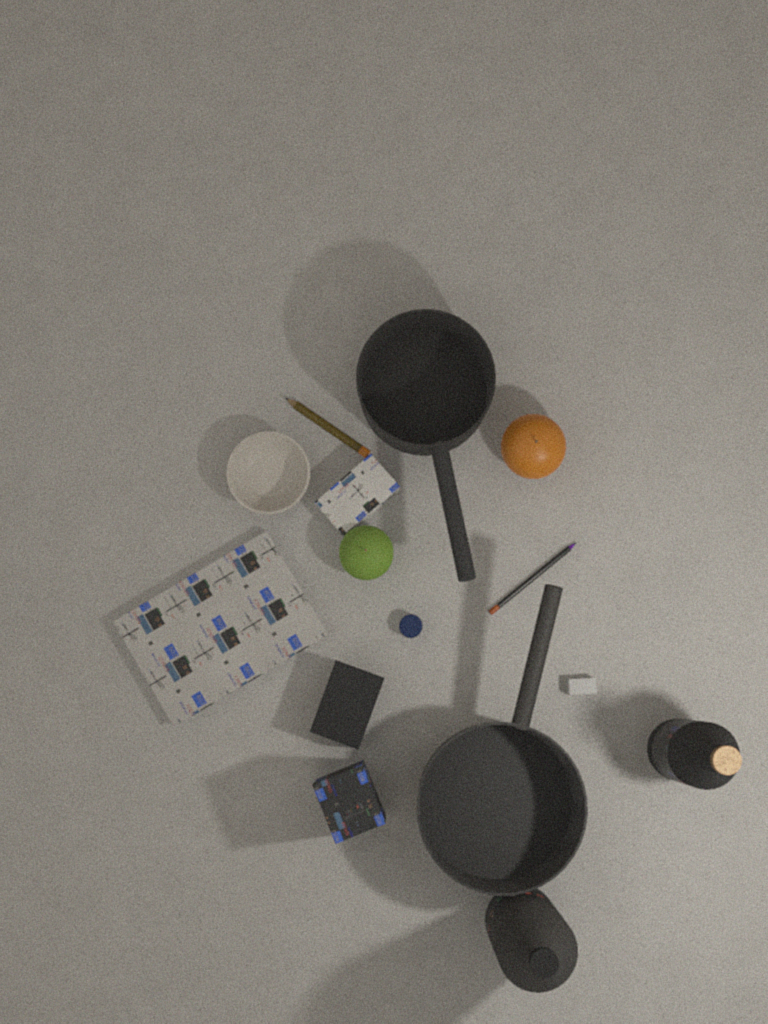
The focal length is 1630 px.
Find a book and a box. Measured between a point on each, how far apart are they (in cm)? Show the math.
Book: pixel (220, 628), depth ≈ 202.1 cm
Box: pixel (347, 704), depth ≈ 197.5 cm
Offset in the image plane ≈ 18.2 cm
Depth offset = 202.1 − 197.5 = 4.6 cm
Straight-line distance = √(offset in the image plane² + depth offset²) = √(18.2² + 4.6²) = 18.8 cm
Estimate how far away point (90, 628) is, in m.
2.04
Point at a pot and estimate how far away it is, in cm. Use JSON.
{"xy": [429, 399], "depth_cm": 206.1}
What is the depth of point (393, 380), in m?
2.06
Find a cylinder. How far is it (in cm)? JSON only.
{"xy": [410, 626], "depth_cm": 201.4}
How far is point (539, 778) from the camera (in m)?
2.01
